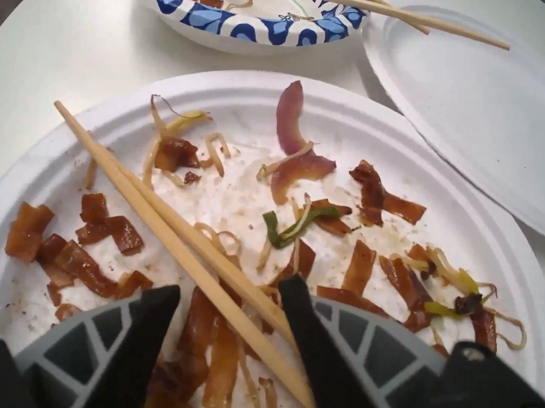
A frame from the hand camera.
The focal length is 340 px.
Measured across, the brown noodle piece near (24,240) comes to 13 mm.
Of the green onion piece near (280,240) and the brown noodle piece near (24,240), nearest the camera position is the brown noodle piece.
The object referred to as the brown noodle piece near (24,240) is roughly 22 mm long.
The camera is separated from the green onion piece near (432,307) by 145 mm.
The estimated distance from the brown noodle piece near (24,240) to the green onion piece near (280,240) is 108 mm.
